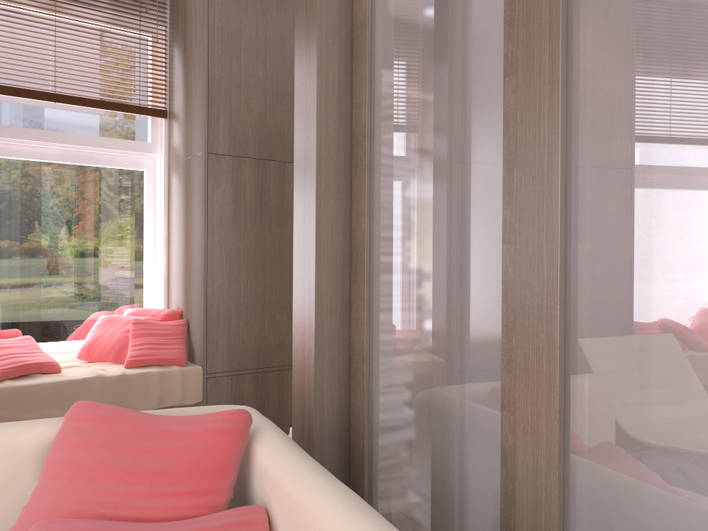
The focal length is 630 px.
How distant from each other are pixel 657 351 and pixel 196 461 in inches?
39.2

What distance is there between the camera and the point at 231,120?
3837 millimetres

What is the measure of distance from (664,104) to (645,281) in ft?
0.73

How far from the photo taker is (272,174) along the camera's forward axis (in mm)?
4003

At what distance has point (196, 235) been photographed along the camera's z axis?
3.82 metres

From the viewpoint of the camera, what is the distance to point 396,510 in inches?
60.8

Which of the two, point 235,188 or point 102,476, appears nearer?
point 102,476

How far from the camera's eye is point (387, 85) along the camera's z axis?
1601 millimetres

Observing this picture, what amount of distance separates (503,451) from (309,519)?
1.19 feet

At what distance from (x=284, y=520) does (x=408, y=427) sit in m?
0.40

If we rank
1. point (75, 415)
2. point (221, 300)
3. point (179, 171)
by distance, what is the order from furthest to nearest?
point (179, 171) > point (221, 300) > point (75, 415)

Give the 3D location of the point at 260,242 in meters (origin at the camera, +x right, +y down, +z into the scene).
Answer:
(-0.59, -0.14, 3.96)

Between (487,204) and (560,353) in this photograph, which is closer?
(560,353)

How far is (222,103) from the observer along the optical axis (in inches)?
150

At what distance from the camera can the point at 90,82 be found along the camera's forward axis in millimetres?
3903

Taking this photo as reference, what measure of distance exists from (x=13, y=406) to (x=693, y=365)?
3.24 m

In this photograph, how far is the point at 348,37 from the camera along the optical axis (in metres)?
1.78

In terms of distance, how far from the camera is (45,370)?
340 cm

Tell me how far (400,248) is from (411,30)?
0.52 metres

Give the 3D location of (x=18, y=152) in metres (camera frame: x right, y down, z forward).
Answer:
(-2.01, -0.68, 3.79)

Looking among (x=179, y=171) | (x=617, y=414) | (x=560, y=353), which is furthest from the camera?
(x=179, y=171)

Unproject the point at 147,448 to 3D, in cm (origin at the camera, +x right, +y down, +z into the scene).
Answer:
(-46, 41, 142)

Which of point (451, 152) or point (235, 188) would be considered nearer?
point (451, 152)
